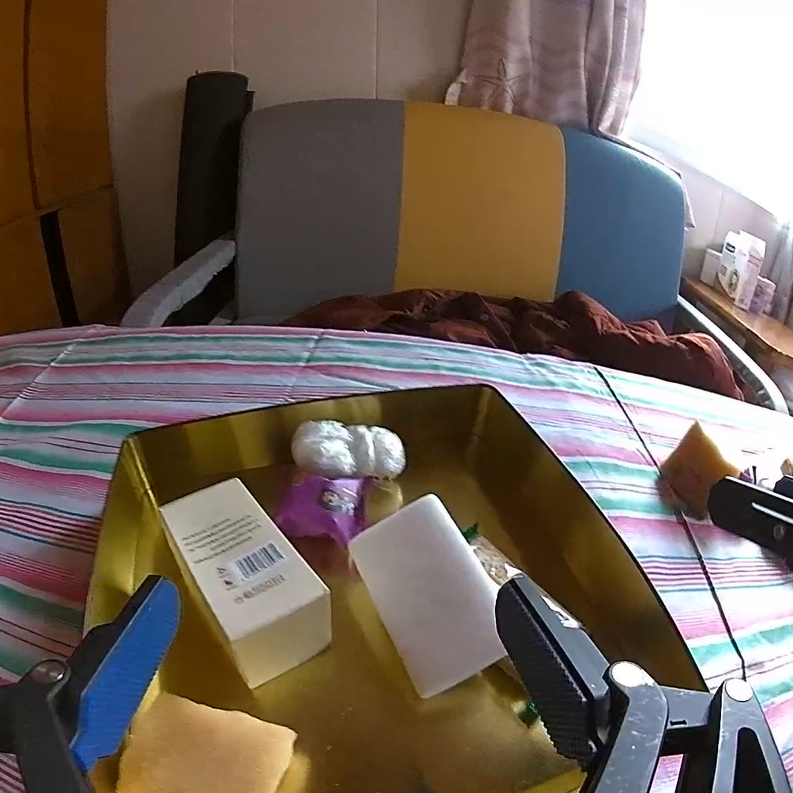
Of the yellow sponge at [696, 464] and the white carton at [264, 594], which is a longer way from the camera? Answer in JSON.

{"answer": "yellow sponge"}

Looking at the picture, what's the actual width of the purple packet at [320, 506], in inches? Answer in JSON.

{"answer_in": 1.4}

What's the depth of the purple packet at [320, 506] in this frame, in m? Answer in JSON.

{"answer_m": 0.261}

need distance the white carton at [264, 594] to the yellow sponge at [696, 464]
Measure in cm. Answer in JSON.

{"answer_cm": 35.7}

